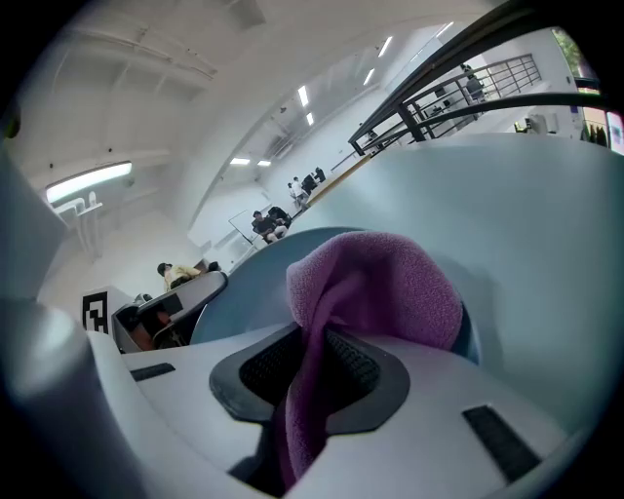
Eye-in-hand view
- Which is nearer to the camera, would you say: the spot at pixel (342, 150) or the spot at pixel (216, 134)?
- The spot at pixel (216, 134).
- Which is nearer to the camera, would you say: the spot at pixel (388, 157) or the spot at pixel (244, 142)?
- The spot at pixel (388, 157).
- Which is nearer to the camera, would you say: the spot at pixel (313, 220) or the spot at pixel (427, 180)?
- The spot at pixel (427, 180).
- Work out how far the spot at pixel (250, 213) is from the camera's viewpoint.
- 4.89 metres.
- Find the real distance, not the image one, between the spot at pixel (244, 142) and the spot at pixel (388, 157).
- 2.49 metres.
